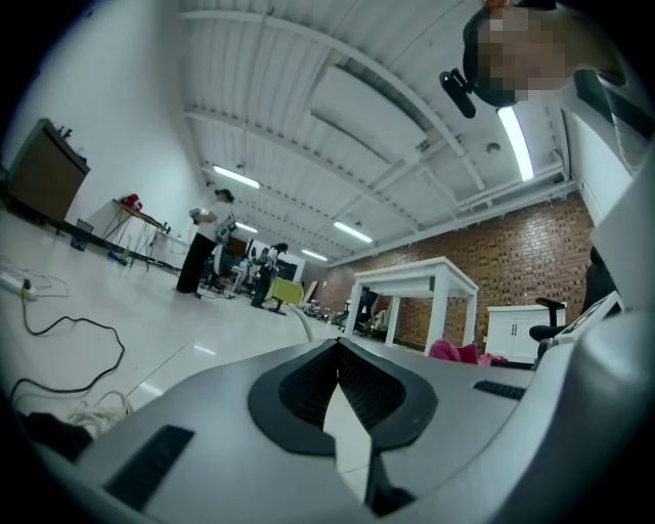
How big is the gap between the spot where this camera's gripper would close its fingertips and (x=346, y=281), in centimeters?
572.3

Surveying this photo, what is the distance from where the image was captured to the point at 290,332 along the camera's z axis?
1786 millimetres

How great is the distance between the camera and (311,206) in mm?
4134

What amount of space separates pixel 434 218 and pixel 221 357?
4213 mm

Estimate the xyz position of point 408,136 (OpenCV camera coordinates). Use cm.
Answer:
(96.1, -161.5, 154.2)

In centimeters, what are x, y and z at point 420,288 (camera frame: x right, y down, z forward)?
(49.9, 14.8, 82.1)

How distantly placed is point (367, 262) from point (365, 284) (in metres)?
3.880

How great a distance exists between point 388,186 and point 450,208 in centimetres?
131.7

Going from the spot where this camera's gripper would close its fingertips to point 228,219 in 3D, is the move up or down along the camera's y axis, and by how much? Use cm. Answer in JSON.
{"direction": "up", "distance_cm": 67.6}

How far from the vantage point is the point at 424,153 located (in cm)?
190.1

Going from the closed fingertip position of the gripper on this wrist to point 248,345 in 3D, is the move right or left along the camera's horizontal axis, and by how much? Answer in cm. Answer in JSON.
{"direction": "left", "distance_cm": 60.5}

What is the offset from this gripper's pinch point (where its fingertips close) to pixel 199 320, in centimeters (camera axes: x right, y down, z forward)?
(-109.2, 41.7, 86.4)

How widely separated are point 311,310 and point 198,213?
14.789ft

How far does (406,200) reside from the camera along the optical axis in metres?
2.999

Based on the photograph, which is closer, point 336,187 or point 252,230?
point 336,187

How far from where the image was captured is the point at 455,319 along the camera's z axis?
84.78 inches

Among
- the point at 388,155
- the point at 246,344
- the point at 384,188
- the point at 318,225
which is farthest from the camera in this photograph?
the point at 318,225

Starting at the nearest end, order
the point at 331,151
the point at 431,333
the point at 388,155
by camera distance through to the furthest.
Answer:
1. the point at 431,333
2. the point at 388,155
3. the point at 331,151

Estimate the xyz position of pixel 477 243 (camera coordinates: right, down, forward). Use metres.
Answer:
(2.603, -0.354, 2.200)

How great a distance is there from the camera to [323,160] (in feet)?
8.517

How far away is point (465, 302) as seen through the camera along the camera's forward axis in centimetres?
212.3

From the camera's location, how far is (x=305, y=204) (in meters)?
4.125

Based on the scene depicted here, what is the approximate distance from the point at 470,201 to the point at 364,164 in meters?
2.012

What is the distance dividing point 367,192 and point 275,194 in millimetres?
2458

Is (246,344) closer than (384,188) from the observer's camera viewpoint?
Yes

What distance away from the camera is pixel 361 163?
2.493 m

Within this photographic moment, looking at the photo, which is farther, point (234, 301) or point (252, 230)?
point (252, 230)
